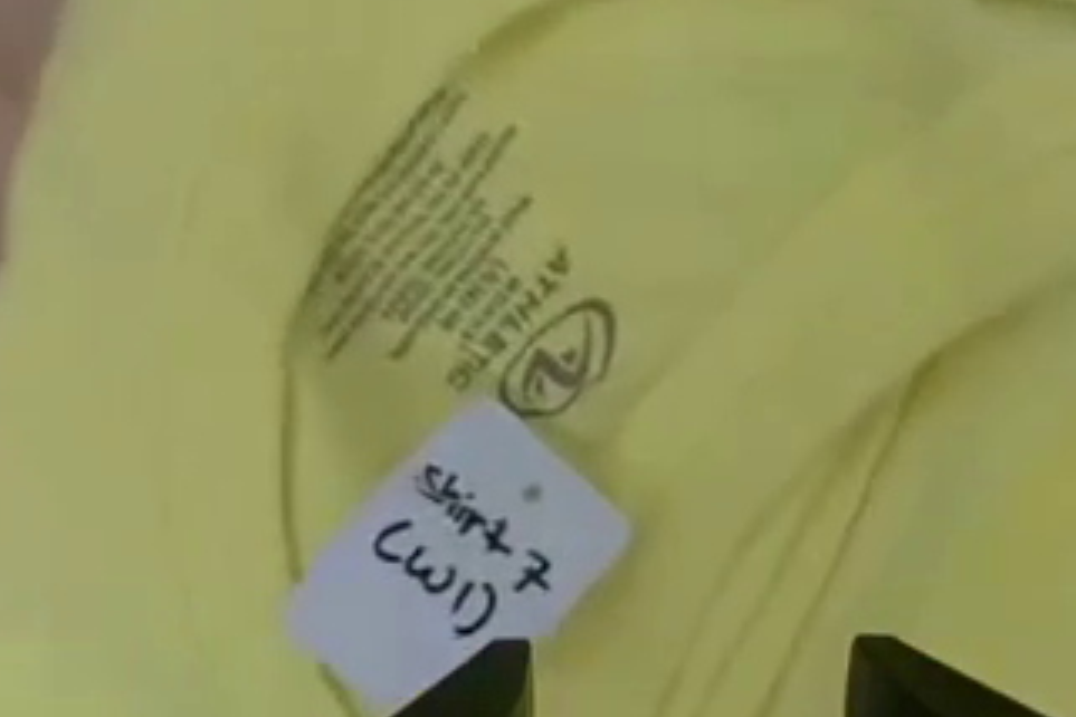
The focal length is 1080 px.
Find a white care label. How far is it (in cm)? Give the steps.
Location: (484, 537)
Edges: (350, 684), (559, 458)
Apparent span = sqrt((559 - 350)^2 + (684 - 458)^2) = 308 px
Actual span ≈ 5.2 cm
Distance from the camera = focal length * actual span / apparent span = 1080 * 5.2 / 308 = 18.2 cm
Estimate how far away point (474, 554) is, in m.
0.174
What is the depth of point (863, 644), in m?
0.105
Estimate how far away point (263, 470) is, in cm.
18.1
